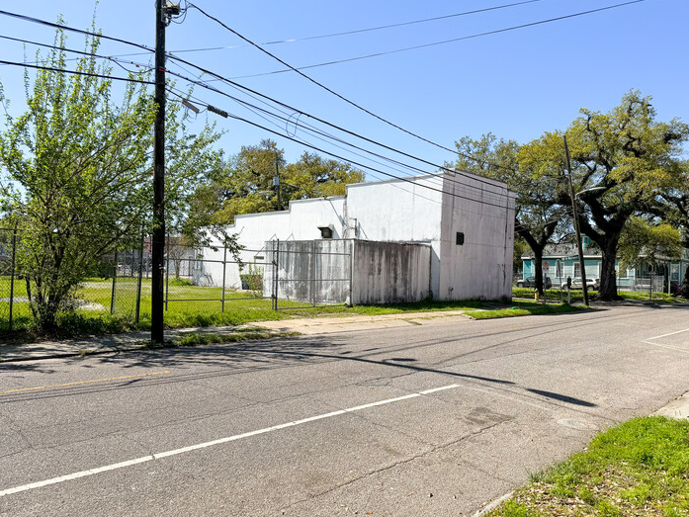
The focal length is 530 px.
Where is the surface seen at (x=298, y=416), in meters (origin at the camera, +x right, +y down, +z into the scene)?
(-0.57, 1.92, 6.43)

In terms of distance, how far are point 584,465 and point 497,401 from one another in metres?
2.58

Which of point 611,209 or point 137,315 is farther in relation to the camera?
point 611,209

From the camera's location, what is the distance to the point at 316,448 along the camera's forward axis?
539 centimetres

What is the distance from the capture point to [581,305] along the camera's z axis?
3112cm

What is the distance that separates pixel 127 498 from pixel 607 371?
9037 mm

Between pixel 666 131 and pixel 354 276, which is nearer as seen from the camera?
pixel 354 276

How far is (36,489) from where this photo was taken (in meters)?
4.23

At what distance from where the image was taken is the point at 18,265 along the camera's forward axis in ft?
40.4

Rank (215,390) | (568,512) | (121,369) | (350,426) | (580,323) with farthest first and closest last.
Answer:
1. (580,323)
2. (121,369)
3. (215,390)
4. (350,426)
5. (568,512)

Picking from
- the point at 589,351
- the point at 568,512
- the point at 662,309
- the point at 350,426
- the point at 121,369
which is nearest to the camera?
the point at 568,512

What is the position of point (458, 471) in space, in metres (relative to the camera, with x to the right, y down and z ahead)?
(1.06, 1.99, 4.98)

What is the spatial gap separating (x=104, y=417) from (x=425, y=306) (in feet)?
65.1

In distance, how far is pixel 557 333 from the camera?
53.4 ft

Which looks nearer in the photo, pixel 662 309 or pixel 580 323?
pixel 580 323

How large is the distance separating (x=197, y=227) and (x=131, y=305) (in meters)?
3.08

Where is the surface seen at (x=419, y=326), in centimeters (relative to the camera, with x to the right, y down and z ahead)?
(256, 234, 1818)

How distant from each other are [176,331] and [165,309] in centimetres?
300

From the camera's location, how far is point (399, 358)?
10.8m

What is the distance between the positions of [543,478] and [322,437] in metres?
2.24

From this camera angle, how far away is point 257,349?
1202 centimetres

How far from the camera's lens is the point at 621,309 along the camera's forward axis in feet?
98.9

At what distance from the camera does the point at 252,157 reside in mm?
60716
